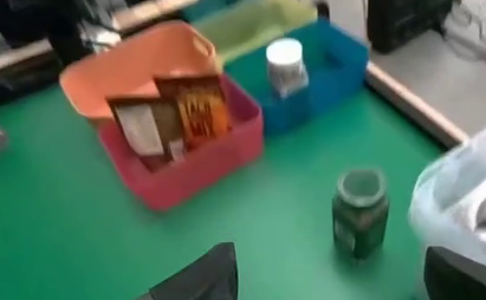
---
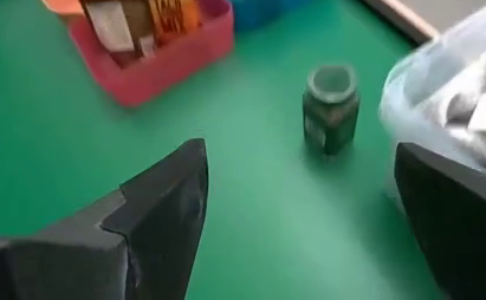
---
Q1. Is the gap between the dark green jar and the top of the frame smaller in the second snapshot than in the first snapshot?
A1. yes

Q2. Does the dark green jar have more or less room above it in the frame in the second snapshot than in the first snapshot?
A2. less

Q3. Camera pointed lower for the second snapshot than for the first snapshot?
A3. yes

